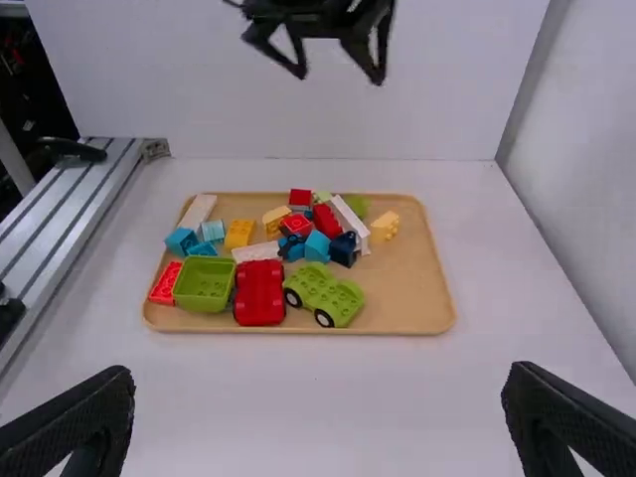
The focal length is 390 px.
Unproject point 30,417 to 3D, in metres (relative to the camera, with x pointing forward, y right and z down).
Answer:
(0.067, -0.050, 0.030)

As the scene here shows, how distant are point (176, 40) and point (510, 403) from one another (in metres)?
0.679

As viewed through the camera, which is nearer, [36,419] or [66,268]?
[36,419]

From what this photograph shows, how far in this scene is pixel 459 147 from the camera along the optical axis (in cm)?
73.6

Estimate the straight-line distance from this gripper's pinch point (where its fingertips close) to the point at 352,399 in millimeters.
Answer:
334

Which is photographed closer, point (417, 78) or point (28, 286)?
point (28, 286)

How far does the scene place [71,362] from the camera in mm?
426

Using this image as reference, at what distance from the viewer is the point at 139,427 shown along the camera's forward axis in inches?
14.86

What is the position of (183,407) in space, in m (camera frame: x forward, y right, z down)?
(0.392, -0.138, 0.167)

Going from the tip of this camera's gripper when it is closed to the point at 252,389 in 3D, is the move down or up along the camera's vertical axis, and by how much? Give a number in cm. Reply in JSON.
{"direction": "down", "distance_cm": 11.8}

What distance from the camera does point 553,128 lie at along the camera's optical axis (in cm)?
61.0

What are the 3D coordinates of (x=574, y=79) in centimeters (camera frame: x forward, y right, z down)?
(56.0, 37.1, -23.7)

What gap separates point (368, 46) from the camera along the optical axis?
1.011 feet

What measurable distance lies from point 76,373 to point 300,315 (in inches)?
9.93

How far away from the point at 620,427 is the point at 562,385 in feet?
0.049

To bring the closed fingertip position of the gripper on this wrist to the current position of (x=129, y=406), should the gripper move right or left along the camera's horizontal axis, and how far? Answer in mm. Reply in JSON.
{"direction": "left", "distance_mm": 47}

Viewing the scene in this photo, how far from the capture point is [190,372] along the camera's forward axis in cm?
42.1

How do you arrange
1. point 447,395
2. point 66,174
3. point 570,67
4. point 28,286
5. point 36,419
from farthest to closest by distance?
1. point 66,174
2. point 570,67
3. point 28,286
4. point 447,395
5. point 36,419

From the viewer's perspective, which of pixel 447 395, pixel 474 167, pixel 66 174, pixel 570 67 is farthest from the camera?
pixel 474 167

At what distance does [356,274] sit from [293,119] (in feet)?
1.080

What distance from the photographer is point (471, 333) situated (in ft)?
1.523

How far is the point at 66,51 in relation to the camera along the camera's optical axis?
61.6 cm

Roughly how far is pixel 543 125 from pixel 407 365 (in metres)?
0.472

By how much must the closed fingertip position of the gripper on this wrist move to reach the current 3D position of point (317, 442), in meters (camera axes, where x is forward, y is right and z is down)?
(0.275, -0.002, 0.156)

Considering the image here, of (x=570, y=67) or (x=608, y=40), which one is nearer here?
(x=608, y=40)

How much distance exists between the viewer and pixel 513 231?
0.603m

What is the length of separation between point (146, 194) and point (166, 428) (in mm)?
410
